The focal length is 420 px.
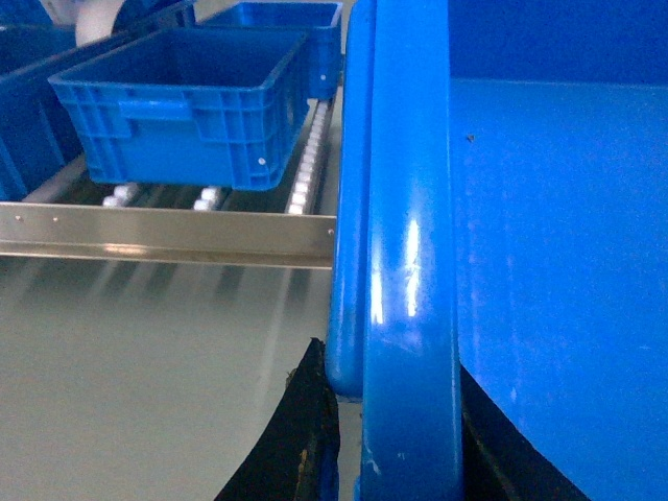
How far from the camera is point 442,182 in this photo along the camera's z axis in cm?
7.7

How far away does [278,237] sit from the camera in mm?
626

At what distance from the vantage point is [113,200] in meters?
0.658

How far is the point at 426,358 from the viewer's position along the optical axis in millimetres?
68

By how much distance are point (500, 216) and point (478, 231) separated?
0.017 m

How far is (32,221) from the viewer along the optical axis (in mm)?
624

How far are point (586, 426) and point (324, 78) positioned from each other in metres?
0.990

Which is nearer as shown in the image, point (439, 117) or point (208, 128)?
point (439, 117)

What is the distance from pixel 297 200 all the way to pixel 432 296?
635 millimetres

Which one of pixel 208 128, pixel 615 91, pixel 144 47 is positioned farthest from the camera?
pixel 144 47

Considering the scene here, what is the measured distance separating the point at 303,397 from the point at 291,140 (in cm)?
77.9

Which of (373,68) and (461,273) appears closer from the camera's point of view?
(373,68)

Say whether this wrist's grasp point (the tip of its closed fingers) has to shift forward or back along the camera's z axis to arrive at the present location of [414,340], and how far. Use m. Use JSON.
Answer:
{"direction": "back", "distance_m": 0.031}

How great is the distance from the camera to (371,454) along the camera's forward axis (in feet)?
0.211

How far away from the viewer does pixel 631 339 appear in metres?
0.225

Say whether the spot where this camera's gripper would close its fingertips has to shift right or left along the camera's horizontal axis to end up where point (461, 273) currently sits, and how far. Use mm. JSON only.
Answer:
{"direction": "right", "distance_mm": 57}

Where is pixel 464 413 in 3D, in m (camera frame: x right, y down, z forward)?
(0.021, 0.027, 0.075)

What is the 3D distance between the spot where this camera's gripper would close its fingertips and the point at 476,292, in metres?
0.147

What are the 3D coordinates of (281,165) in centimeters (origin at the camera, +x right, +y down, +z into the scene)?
(-10.8, -16.3, 72.8)

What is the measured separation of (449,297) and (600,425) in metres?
0.190

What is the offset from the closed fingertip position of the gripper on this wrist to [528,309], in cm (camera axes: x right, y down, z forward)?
(9.1, 0.4, 12.8)

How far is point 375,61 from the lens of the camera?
3.36 inches

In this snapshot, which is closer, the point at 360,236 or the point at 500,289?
the point at 360,236

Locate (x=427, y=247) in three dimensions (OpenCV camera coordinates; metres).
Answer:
(0.015, -0.002, 0.074)

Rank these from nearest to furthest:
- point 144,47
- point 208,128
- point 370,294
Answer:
point 370,294
point 208,128
point 144,47

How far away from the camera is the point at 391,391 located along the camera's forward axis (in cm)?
6.7

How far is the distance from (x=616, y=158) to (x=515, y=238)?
0.306 feet
